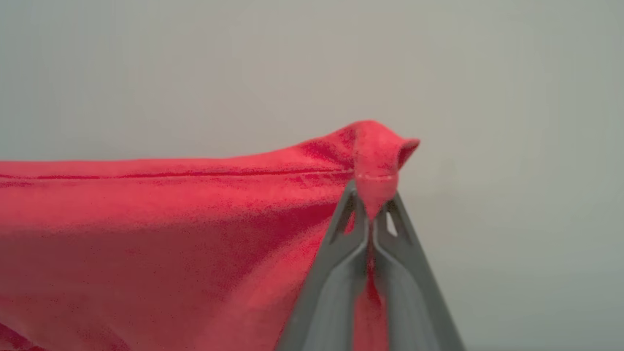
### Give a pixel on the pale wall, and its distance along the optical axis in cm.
(548, 78), 21.9 cm

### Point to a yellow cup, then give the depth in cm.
I don't see a yellow cup.

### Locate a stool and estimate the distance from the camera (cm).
I don't see the stool anywhere in the frame.

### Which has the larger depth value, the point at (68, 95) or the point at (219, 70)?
It's the point at (68, 95).

